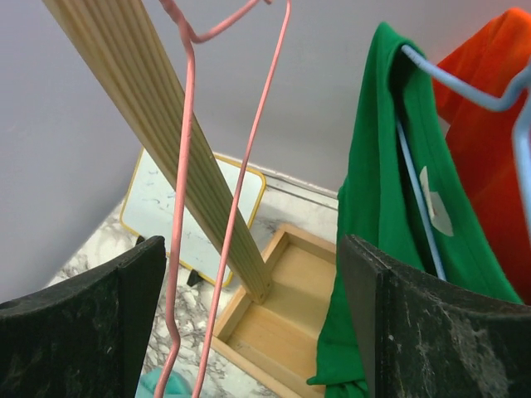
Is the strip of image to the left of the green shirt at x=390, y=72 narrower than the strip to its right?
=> no
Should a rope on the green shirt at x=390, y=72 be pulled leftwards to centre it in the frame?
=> yes
